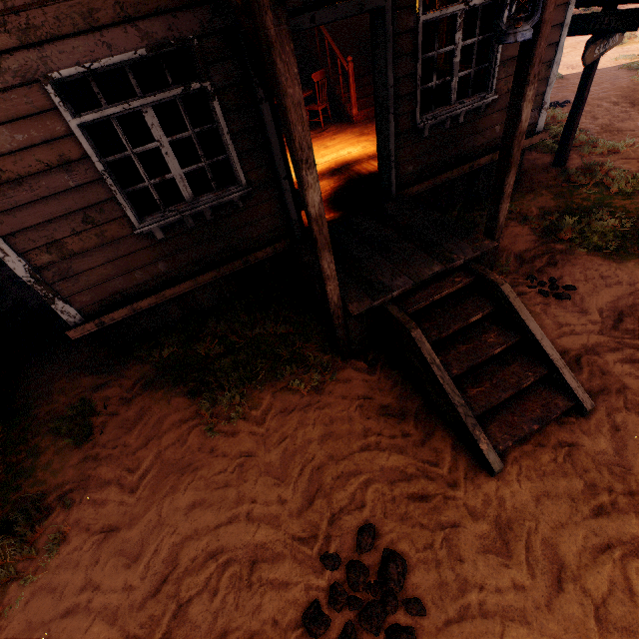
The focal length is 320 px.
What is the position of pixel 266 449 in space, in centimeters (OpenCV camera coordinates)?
(-55, 135, 332)

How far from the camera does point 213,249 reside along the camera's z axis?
436 centimetres

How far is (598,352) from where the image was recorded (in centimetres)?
365

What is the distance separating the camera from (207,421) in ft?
12.0

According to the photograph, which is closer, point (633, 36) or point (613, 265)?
point (613, 265)

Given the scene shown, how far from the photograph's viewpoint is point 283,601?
100 inches

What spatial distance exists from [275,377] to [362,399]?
1084mm

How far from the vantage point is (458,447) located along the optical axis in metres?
3.22

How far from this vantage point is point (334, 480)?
3104 millimetres

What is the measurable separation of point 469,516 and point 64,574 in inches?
142

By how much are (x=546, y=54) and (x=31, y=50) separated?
21.4 ft

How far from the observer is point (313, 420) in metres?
3.52

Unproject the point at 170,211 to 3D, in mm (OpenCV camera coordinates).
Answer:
(-1804, -1309, 3861)

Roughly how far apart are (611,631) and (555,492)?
87cm

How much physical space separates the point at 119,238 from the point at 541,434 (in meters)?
5.06

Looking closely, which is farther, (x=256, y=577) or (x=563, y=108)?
(x=563, y=108)

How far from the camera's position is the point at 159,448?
11.5 feet

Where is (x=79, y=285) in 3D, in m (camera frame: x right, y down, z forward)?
(-2.93, -0.42, 3.90)

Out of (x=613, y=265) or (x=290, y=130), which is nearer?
(x=290, y=130)

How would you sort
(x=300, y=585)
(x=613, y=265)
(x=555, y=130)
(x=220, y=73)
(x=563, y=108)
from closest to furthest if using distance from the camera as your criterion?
(x=300, y=585)
(x=220, y=73)
(x=613, y=265)
(x=555, y=130)
(x=563, y=108)

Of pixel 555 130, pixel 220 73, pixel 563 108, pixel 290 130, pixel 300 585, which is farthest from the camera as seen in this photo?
pixel 563 108

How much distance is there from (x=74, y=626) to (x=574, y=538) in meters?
4.06

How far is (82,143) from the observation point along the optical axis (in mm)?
3133
